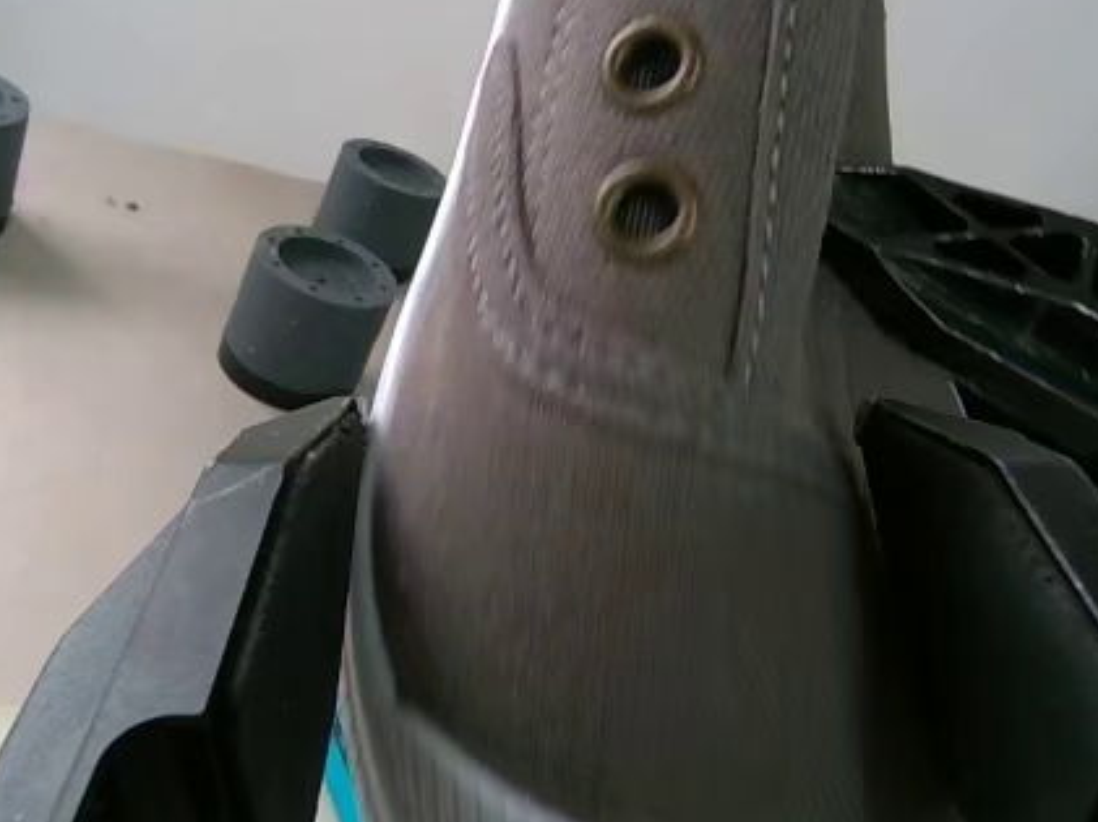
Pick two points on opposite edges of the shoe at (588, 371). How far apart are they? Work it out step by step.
Physical size ≈ 5.4 cm
Endpoints: (380, 388), (900, 348)
Size in pixels = √((900 - 380)² + (388 - 348)²) = 522 px
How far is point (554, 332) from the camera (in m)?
0.086
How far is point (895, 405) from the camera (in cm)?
9.4
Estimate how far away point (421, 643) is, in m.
0.088
